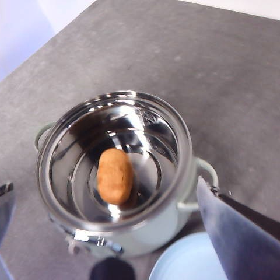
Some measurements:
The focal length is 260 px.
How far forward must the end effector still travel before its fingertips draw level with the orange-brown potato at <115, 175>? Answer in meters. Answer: 0.236
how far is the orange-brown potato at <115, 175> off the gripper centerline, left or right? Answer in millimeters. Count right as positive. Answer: 11
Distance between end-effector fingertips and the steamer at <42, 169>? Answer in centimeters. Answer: 29.6
